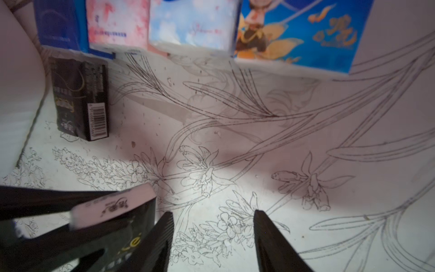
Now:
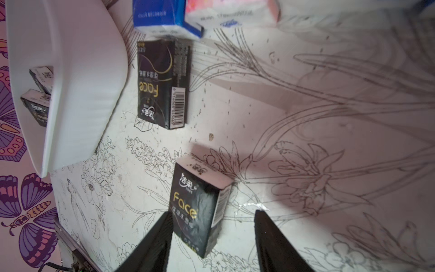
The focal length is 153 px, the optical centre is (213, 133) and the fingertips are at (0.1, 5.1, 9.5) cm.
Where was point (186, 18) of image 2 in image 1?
[91, 46]
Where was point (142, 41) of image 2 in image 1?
[54, 58]
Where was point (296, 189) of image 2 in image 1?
[195, 180]
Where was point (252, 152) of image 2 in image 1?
[164, 155]
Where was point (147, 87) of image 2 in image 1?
[63, 102]
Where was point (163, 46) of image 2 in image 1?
[73, 66]
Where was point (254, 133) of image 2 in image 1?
[164, 140]
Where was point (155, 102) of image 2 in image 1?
[72, 117]
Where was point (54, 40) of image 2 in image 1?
out of view
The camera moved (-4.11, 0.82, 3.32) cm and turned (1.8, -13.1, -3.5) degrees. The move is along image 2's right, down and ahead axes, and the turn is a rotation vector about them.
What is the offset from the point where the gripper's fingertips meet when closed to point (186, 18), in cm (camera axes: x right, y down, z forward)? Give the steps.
Match in image 1: (91, 46)
Lens distortion: small
Without the rotation = (91, 46) rotated by (-1.8, 13.1, 3.5) degrees = (146, 58)
Disparity in x = 146 - 186 = -40 px
Pixels from centre = 146 - 213 = -67 px
Depth = (focal length * move right - pixels from centre * move ahead) / disparity = (153 * (-4.11) - (-67) * 3.32) / (-40) = (-628.83 - (-222.44)) / (-40) = -406.39 / (-40) = 10.2 cm
Right of the camera ≈ -1.8 cm
Down from the camera ≈ -7.2 cm
From the fingertips = (right, down, depth) - fingertips = (-1.8, -7.2, 10.2) - (0.1, 5.1, 9.5) = (-1.9, -12.3, 0.7) cm
If I closed now, would that point be between the fingertips? no
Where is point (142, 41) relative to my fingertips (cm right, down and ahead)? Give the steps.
Match in image 1: (54, 58)
Lens distortion: small
Without the rotation = (54, 58) rotated by (-1.8, 13.1, 3.5) degrees = (119, 69)
Disparity in y = 69 - 41 = 28 px
Pixels from centre = 69 - 133 = -64 px
Depth = (focal length * move down - pixels from centre * move ahead) / disparity = (153 * 0.82 - (-64) * 3.32) / 28 = (125.46 - (-212.48)) / 28 = 337.94 / 28 = 12.1 cm
Right of the camera ≈ -5.6 cm
Down from the camera ≈ -6.8 cm
From the fingertips = (right, down, depth) - fingertips = (-5.6, -6.8, 12.1) - (0.1, 5.1, 9.5) = (-5.7, -11.9, 2.6) cm
If I closed now, would that point be between the fingertips? no
